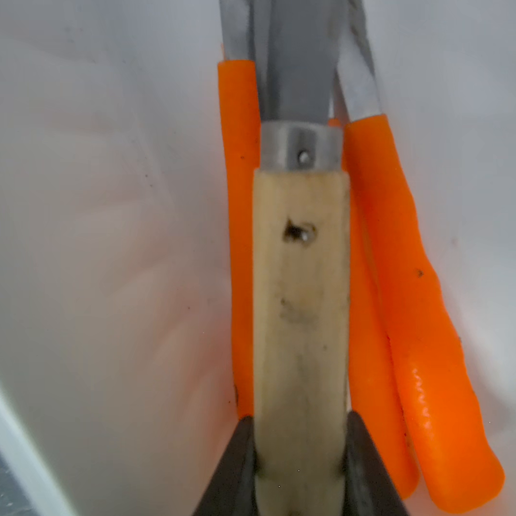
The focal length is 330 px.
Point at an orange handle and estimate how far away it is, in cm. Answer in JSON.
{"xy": [463, 472], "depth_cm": 12.6}
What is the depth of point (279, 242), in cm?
6.3
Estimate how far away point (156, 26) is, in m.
0.108
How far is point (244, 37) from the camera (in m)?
0.105
